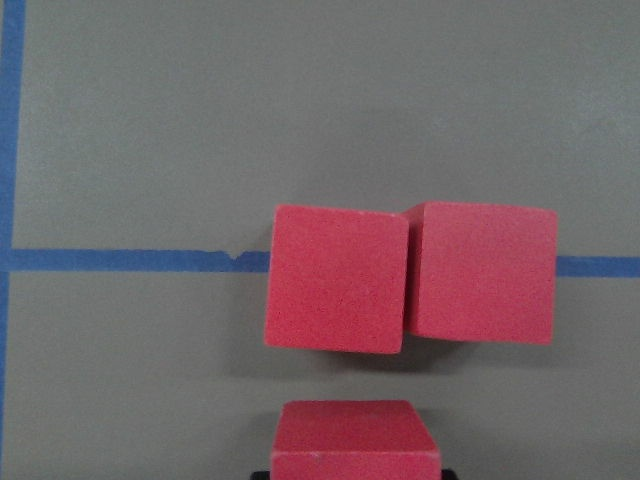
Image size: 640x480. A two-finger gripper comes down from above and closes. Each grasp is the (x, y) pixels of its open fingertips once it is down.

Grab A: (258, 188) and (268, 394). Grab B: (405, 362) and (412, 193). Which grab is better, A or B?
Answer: B

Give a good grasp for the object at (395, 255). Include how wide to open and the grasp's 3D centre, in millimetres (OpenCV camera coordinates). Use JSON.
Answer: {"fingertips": [[396, 370], [398, 186]], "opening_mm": 79, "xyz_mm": [33, 15, 200]}

